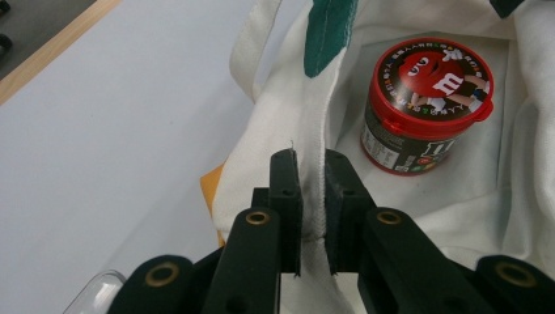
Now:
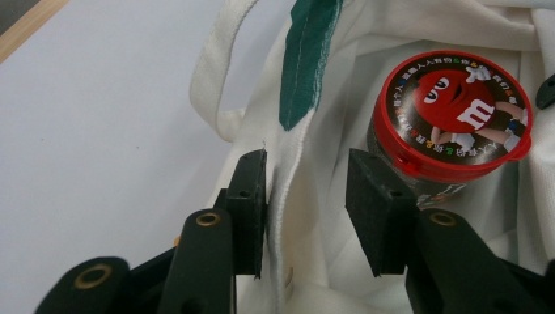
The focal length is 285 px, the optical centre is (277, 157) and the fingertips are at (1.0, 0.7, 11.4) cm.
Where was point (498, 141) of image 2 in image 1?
[464, 104]
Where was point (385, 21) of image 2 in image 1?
[389, 11]
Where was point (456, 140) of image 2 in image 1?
[430, 103]
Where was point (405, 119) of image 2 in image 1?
[391, 88]
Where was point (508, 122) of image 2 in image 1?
[473, 90]
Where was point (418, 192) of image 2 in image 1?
[404, 155]
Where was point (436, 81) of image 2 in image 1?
[418, 60]
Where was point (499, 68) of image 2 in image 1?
[470, 51]
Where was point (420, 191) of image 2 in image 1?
[407, 152]
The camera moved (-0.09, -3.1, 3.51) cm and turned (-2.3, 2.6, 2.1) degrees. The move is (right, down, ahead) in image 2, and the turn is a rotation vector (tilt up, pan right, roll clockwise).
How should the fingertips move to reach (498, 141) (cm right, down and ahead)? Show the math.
In image 1: (464, 104)
Lens distortion: small
Without the rotation = (464, 104) rotated by (2.3, -2.6, -2.1) degrees = (445, 87)
Shift in y = 87 - 141 = -54 px
Pixels from centre = 87 - 157 = -70 px
Depth = (focal length * move down - pixels from centre * move ahead) / shift = (285 * (-3.1) - (-70) * 3.51) / (-54) = (-883.5 - (-245.7)) / (-54) = -637.8 / (-54) = 11.8 cm
Right of the camera = (x - centre x) * depth / focal length = (498 - 277) * 11.8 / 285 = 9.2 cm
Down from the camera = (y - centre y) * depth / focal length = (141 - 157) * 11.8 / 285 = -0.7 cm
Offset = (right, down, depth) - fingertips = (9.2, -0.7, 11.8) - (1.0, 0.7, 11.4) = (8.2, -1.4, 0.4) cm
If I closed now, would that point be between the fingertips? no
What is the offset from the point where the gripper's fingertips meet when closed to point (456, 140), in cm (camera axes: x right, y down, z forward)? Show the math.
In image 1: (430, 103)
Lens distortion: small
Without the rotation = (430, 103) rotated by (2.3, -2.6, -2.1) degrees = (413, 87)
Shift in y = 87 - 140 = -53 px
Pixels from centre = 87 - 157 = -70 px
Depth = (focal length * move down - pixels from centre * move ahead) / shift = (285 * (-3.1) - (-70) * 3.51) / (-53) = (-883.5 - (-245.7)) / (-53) = -637.8 / (-53) = 12.0 cm
Right of the camera = (x - centre x) * depth / focal length = (456 - 277) * 12.0 / 285 = 7.5 cm
Down from the camera = (y - centre y) * depth / focal length = (140 - 157) * 12.0 / 285 = -0.7 cm
Offset = (right, down, depth) - fingertips = (7.5, -0.7, 12.0) - (1.0, 0.7, 11.4) = (6.5, -1.4, 0.6) cm
If I closed now, would that point be between the fingertips? no
